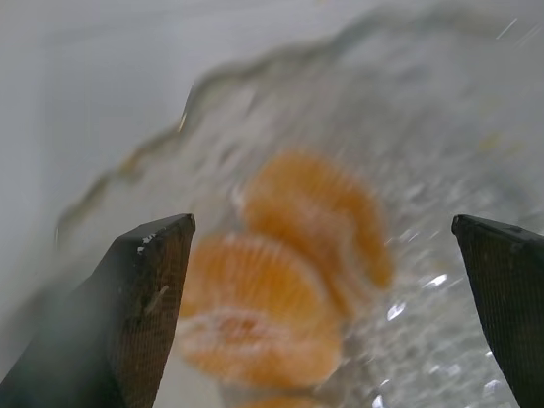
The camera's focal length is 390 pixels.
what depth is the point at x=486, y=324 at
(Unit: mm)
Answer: Approximately 82 mm
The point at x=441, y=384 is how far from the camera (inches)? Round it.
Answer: Approximately 5 in
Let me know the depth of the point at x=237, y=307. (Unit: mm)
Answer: Approximately 137 mm
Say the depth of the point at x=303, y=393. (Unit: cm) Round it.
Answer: Approximately 14 cm
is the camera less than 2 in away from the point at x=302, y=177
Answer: No
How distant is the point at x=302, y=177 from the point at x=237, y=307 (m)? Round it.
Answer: Approximately 0.05 m
